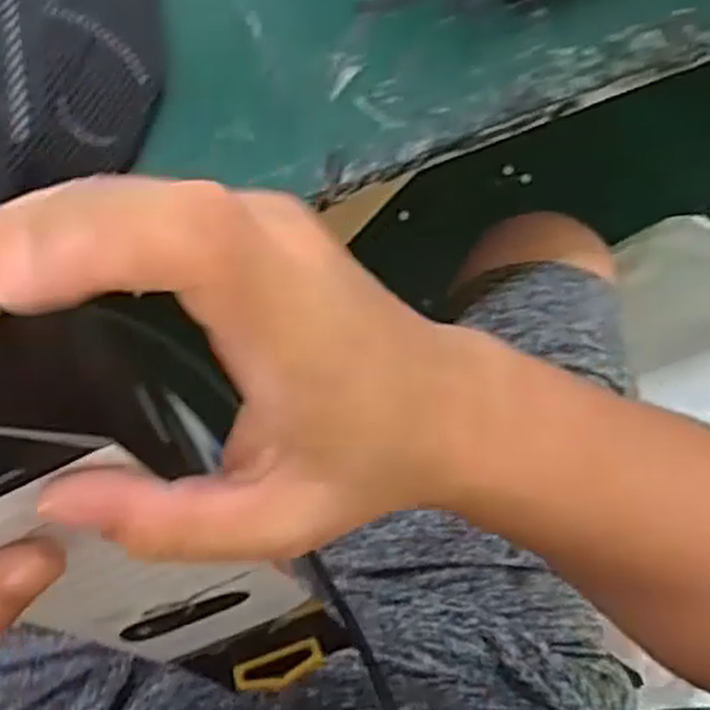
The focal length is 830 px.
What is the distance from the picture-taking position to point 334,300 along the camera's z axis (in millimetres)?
189

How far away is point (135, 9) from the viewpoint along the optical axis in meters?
0.455

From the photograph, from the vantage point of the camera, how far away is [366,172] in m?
0.460

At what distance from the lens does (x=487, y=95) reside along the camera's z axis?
47.8cm

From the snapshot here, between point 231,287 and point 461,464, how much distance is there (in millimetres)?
110

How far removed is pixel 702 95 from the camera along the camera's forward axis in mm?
1417

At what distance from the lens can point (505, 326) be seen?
63.5 cm

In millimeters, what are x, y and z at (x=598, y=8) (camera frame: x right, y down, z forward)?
(124, -189, 504)

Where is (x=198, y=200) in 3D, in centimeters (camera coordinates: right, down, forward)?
(-2.9, -2.8, 14.8)

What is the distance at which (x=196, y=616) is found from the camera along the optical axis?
304 millimetres

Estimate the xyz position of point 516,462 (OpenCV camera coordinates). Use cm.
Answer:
(4.2, 3.1, 25.1)

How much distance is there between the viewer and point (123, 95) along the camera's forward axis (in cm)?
42.5

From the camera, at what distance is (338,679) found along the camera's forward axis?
45.5 centimetres
